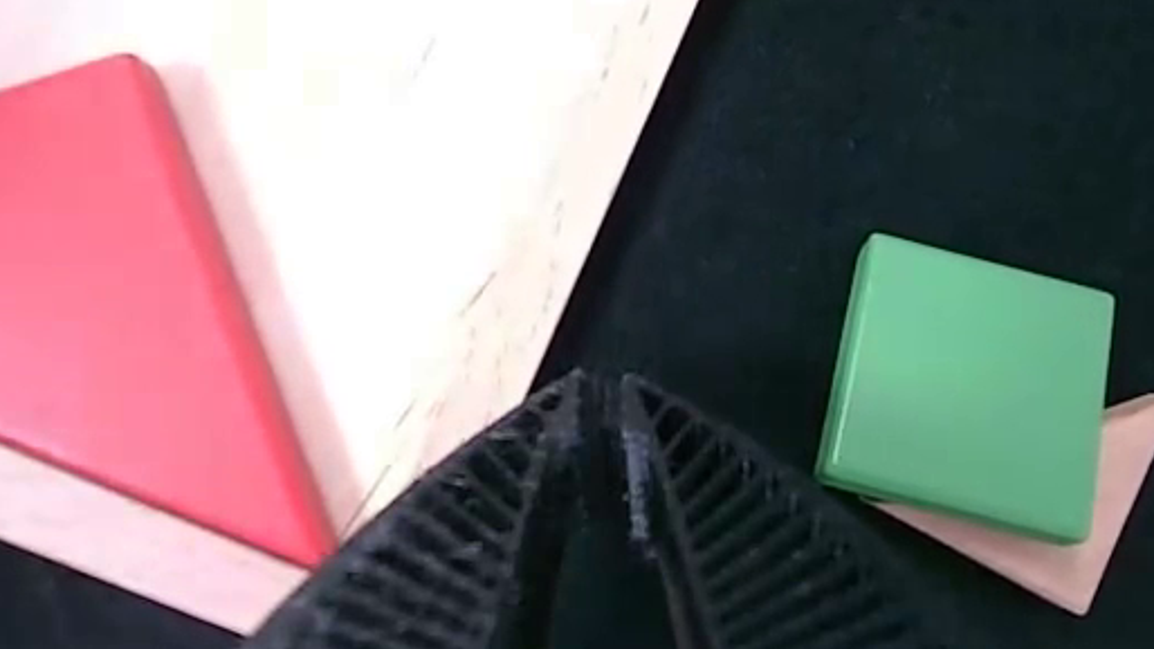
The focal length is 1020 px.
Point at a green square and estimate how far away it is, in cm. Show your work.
Position in the image: (968, 385)
Edges: (837, 356), (1101, 421)
Size in pixels = √((1101 − 837)² + (421 − 356)²) = 272 px
Physical size ≈ 3.6 cm
Distance from the camera = focal length × physical size ÷ size in pixels = 1020 × 3.6 ÷ 272 = 13.5 cm
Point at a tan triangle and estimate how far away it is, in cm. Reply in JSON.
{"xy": [1094, 535], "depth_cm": 14.3}
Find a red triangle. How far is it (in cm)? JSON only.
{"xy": [115, 286], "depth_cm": 12.9}
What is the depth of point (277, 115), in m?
0.136
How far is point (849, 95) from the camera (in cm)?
15.0
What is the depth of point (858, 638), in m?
0.088
